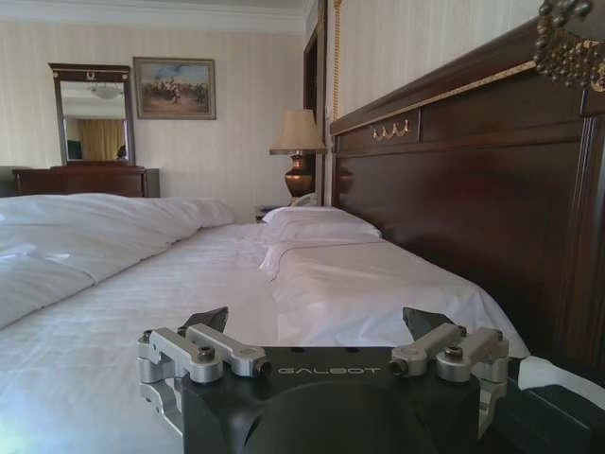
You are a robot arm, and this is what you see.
What's the distance from my viewpoint to the mattress @ (143, 303) in millimetres? 951 millimeters
In this picture, how far from the camera is the spot at (381, 281) in millimetres? 765 millimeters
What's the distance from my viewpoint to the spot at (291, 37) in millimetres? 3810 millimeters
